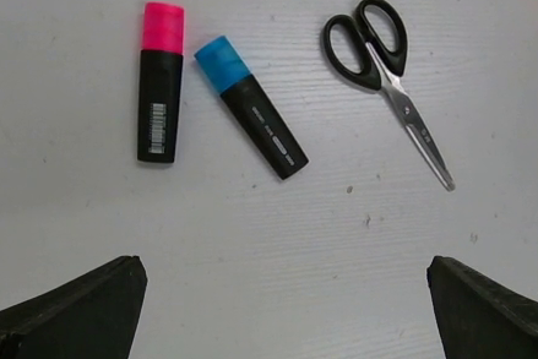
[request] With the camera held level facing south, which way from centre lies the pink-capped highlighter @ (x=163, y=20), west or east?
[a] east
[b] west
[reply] [a]
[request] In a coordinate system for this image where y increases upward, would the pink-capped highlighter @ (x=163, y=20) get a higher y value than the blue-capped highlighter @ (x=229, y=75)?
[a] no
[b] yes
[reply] [b]
